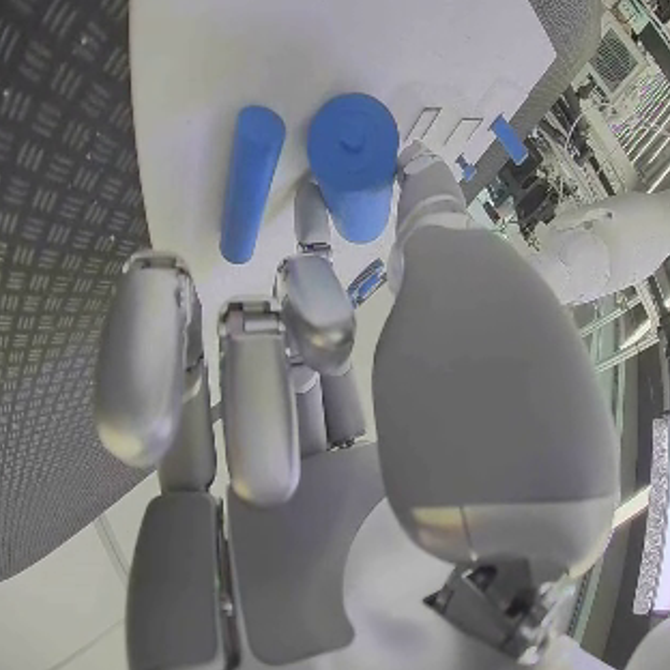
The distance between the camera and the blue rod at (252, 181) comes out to 8 centimeters.
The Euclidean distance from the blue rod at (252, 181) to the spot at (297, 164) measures 3 centimeters.
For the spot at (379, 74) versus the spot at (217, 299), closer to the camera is the spot at (379, 74).
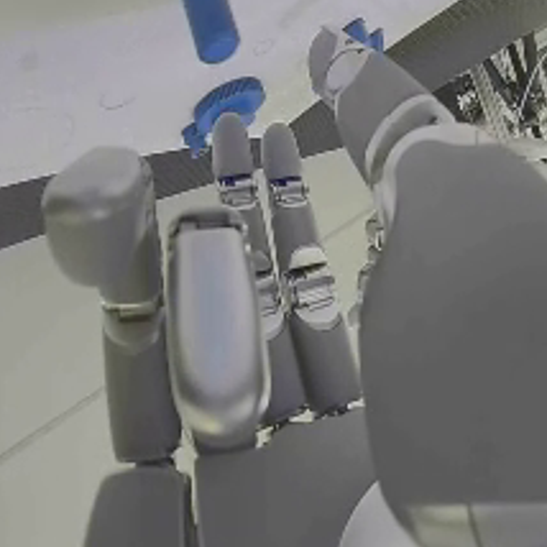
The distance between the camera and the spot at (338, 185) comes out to 132 centimeters.
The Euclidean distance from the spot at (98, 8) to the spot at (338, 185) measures 126 centimeters.
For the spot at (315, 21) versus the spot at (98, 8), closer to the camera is the spot at (98, 8).
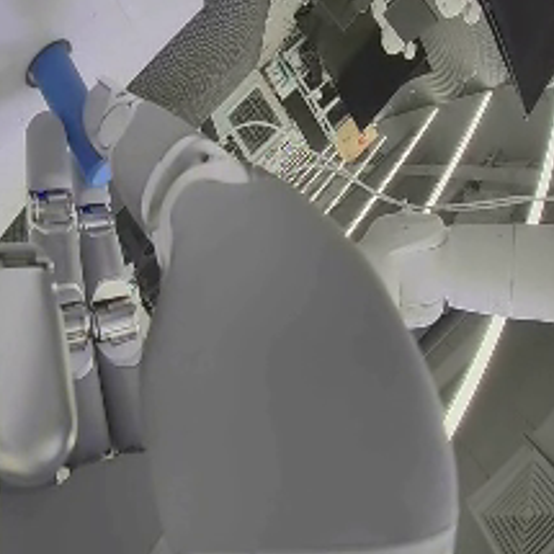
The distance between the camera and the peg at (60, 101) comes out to 10 centimeters.
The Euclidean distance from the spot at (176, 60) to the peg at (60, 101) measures 17 centimeters.
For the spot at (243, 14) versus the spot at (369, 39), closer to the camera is the spot at (243, 14).
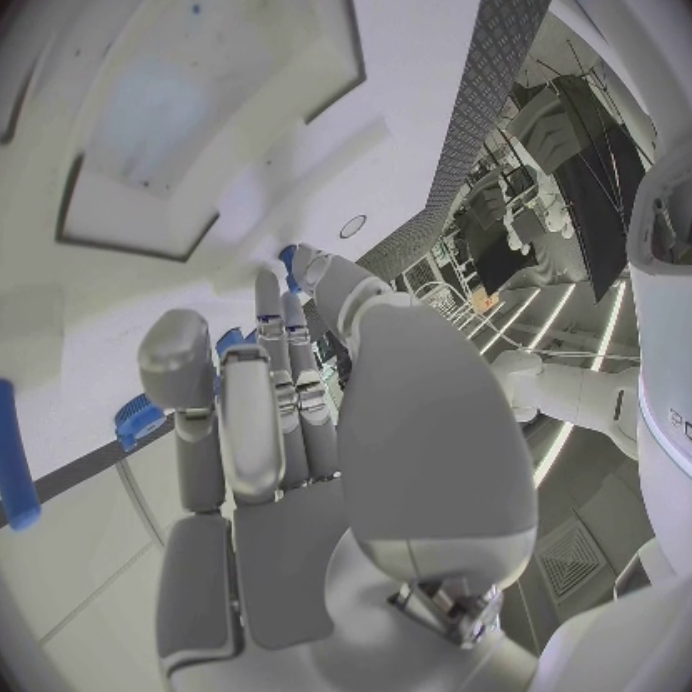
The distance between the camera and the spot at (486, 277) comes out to 237 centimeters.
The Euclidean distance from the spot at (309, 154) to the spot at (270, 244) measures 5 centimeters.
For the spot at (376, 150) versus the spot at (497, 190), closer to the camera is the spot at (376, 150).
